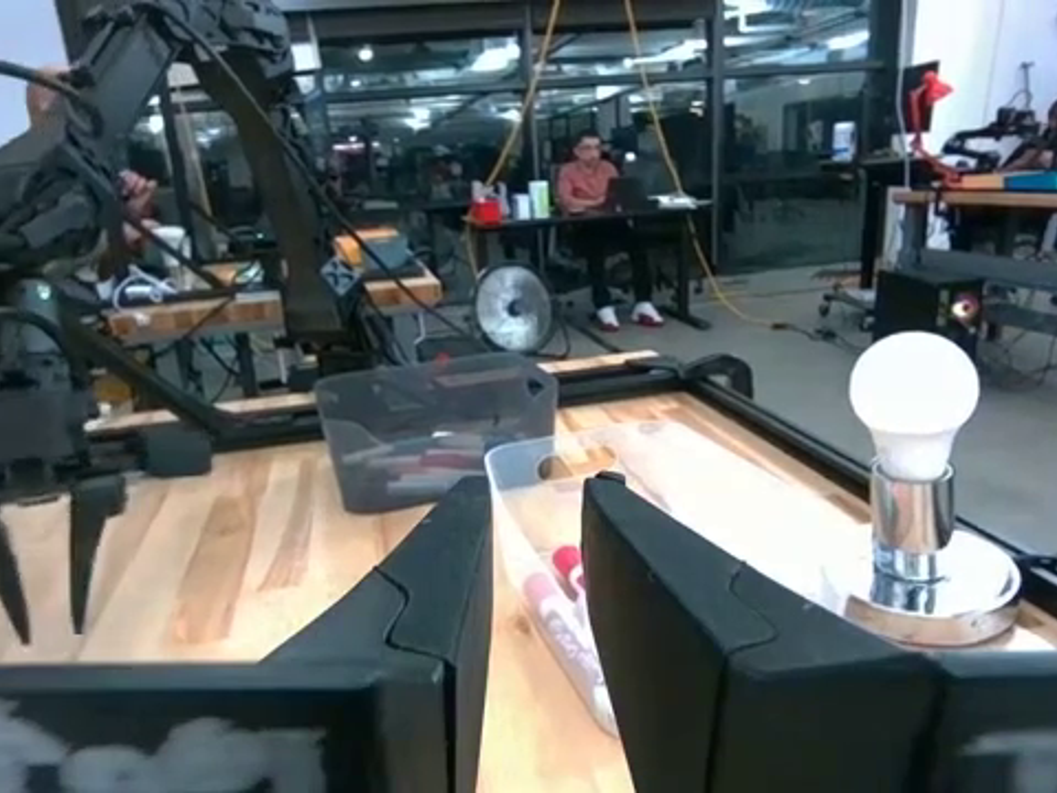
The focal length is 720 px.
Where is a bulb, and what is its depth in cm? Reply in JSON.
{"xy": [912, 388], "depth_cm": 35.6}
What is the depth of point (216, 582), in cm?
48.9
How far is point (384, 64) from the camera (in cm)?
383.7
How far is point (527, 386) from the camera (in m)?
0.568
